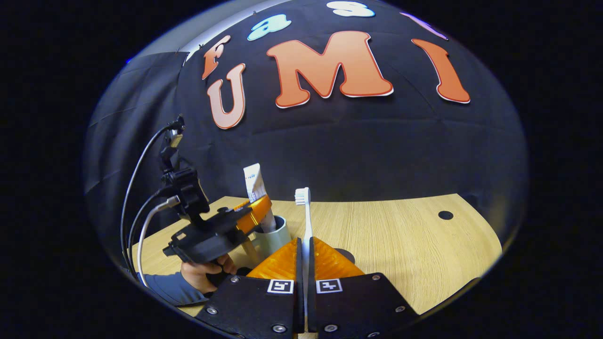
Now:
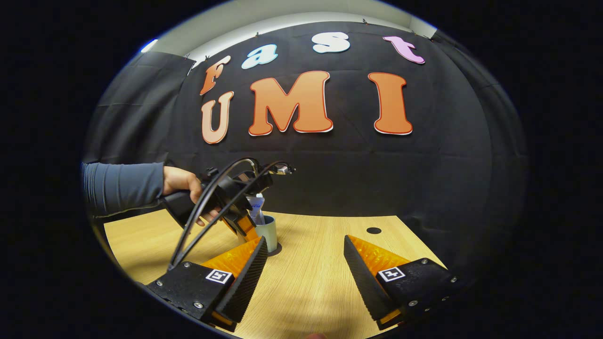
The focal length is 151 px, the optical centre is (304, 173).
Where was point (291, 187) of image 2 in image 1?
[346, 170]
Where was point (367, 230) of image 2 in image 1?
[439, 215]
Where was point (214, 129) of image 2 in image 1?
[227, 110]
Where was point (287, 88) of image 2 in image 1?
[319, 48]
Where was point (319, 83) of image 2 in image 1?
[360, 41]
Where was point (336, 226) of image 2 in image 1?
[404, 213]
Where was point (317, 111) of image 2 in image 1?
[368, 70]
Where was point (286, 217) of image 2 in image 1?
[338, 207]
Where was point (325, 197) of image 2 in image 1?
[389, 179]
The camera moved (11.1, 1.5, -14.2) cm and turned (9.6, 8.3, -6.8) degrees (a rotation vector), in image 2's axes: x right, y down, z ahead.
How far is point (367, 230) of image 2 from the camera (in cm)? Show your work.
Match in image 1: (439, 215)
Lens distortion: too large to triangulate
Estimated depth: about 44.8 cm
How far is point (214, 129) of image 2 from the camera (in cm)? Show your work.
Match in image 1: (227, 110)
Lens distortion: too large to triangulate
Estimated depth: about 66.4 cm
